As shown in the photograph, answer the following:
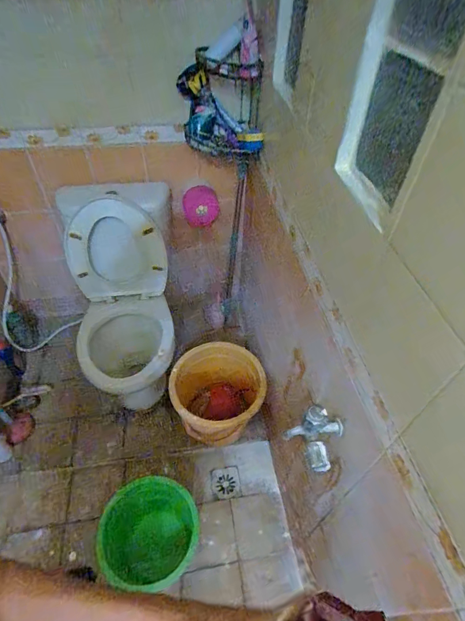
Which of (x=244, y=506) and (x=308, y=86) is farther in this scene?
(x=244, y=506)

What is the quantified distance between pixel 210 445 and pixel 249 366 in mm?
347

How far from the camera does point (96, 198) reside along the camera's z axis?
45.05 inches

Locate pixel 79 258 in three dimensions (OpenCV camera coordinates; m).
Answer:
(-0.566, -0.193, 1.318)

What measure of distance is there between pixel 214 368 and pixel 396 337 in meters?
0.681

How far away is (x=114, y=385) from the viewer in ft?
4.090

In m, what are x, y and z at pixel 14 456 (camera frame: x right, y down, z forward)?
(-0.827, 0.554, 1.351)

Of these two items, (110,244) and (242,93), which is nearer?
(242,93)

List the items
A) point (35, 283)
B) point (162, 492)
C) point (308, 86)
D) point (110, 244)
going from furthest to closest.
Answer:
point (35, 283)
point (110, 244)
point (162, 492)
point (308, 86)

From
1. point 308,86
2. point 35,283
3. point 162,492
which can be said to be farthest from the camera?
point 35,283

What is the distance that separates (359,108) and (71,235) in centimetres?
101.5

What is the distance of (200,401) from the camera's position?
1451 mm

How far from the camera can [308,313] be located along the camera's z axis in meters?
1.367

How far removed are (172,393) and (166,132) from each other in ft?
3.042

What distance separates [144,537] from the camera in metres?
1.069

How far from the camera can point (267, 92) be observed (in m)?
1.120

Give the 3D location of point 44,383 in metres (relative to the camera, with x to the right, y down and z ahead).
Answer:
(-0.782, 0.302, 1.477)

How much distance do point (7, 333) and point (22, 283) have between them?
24.7 centimetres

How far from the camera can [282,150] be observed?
3.831 feet

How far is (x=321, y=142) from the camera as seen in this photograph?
1.175m

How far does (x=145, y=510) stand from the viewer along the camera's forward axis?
110.1 cm

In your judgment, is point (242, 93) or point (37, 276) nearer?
point (242, 93)

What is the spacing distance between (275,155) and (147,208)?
1.568ft
